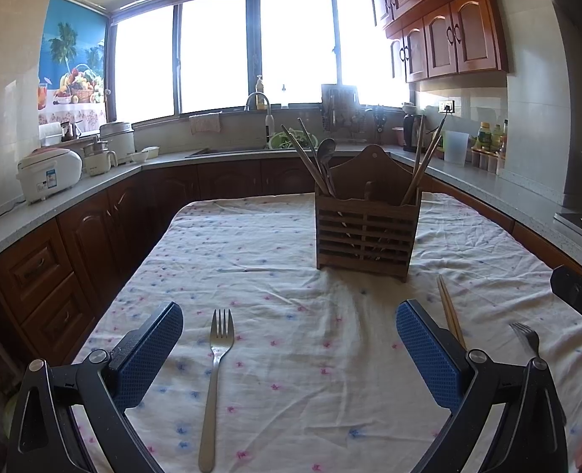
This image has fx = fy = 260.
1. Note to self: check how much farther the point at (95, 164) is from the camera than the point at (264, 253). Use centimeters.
Estimated 67.8 centimeters.
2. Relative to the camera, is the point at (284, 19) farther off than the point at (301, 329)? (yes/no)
yes
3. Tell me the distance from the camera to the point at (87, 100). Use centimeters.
It's about 136.7 centimeters away.
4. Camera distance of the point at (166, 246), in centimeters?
The camera is 47.3 centimeters from the point at (166, 246).
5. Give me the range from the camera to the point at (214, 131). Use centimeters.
It's 171.5 centimeters away.
